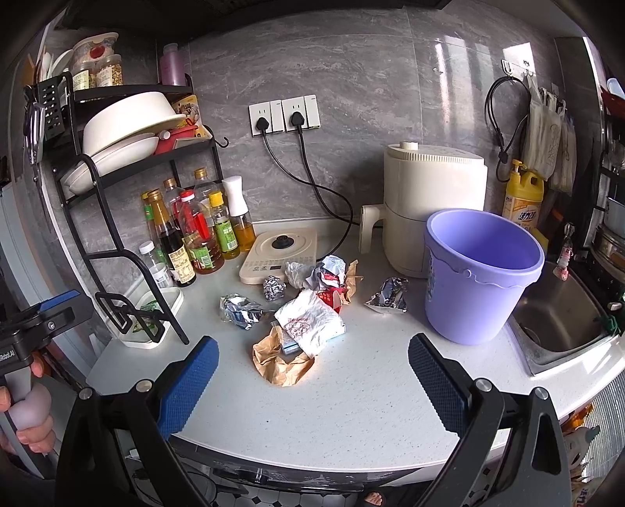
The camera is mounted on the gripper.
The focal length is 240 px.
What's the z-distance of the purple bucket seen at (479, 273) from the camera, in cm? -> 22.5 cm.
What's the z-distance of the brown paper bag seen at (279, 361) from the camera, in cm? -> 30.5 cm.
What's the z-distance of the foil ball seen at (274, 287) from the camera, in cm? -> 45.3 cm.
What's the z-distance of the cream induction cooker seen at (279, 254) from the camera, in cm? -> 56.9 cm.
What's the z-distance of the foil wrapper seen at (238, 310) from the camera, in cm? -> 41.1 cm.
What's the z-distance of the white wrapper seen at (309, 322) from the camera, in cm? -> 36.0 cm.
